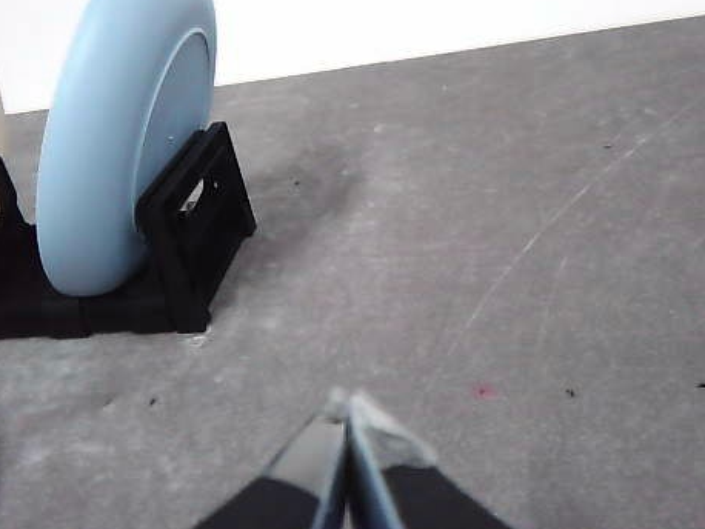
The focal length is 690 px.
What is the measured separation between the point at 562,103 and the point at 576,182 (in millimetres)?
139

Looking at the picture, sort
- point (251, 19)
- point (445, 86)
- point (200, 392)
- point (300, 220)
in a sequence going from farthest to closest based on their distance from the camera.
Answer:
point (251, 19), point (445, 86), point (300, 220), point (200, 392)

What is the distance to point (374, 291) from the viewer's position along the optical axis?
0.386 meters

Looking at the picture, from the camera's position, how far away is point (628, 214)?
1.330ft

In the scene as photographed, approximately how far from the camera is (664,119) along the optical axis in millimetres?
505

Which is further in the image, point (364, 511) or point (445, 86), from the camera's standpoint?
point (445, 86)

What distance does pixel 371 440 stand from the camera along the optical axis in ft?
0.356

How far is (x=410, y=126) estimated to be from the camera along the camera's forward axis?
586 millimetres

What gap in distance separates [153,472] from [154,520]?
1.05 inches

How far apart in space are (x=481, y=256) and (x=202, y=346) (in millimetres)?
164

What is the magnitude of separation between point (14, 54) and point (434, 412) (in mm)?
730

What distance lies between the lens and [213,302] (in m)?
0.407

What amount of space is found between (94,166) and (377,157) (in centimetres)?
27.4

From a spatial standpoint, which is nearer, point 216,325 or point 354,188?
point 216,325

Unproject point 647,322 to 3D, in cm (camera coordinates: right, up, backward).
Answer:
(13.7, -2.7, -32.5)

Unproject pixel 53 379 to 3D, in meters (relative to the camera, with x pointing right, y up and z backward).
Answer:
(-0.159, -0.061, -0.369)

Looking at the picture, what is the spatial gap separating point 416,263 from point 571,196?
11.4 cm

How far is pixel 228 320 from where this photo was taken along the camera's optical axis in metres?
0.386

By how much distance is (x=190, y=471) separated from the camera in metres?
0.294

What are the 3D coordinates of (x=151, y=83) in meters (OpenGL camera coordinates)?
(-0.090, 0.081, -0.314)

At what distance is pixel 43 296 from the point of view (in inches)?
16.29

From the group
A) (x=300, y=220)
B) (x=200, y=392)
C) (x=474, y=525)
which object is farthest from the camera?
(x=300, y=220)

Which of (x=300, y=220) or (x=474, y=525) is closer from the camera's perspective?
(x=474, y=525)
